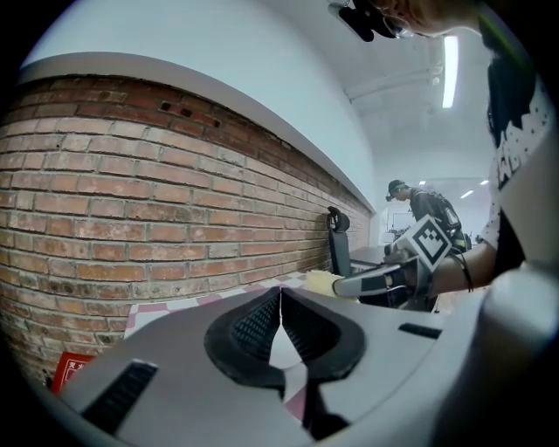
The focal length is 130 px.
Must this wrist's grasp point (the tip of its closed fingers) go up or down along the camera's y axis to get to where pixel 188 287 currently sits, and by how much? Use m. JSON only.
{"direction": "down", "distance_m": 0.160}

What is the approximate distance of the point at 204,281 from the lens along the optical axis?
0.404 meters

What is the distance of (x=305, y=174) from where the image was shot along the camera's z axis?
78.8 centimetres

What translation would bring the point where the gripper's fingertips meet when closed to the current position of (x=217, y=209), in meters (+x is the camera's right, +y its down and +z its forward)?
(-0.223, -0.101, 0.326)

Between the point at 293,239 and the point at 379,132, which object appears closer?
the point at 293,239

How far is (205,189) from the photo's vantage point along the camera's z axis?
406mm

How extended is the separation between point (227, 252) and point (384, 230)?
3.752 meters

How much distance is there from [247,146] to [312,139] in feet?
1.072

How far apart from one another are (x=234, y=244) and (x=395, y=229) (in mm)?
3923

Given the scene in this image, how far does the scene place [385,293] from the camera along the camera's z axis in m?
0.152

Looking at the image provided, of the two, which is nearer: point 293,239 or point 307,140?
point 307,140

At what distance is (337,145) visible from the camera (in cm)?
83.3

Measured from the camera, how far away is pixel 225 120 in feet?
1.402

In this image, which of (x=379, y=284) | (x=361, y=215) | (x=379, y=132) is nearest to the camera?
(x=379, y=284)

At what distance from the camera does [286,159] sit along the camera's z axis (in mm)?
672

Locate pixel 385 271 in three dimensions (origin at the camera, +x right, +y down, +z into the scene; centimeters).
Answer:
(14.9, 6.7, 14.8)

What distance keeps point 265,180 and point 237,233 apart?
0.890ft

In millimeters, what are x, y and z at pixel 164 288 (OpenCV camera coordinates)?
(-355, 203, 311)

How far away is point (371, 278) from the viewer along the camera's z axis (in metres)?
0.153

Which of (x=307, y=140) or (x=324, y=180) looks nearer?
(x=307, y=140)

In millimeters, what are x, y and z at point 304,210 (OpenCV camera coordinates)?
(156, -77, 786)

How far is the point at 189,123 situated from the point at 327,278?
0.601 meters

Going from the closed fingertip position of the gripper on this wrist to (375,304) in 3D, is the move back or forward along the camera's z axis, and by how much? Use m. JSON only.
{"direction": "forward", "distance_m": 0.053}

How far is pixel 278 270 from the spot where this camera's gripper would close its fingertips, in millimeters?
566

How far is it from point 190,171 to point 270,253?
0.465 m

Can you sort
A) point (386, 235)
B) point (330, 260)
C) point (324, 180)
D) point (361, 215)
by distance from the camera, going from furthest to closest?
point (386, 235) → point (361, 215) → point (330, 260) → point (324, 180)

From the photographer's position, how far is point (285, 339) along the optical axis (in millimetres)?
246
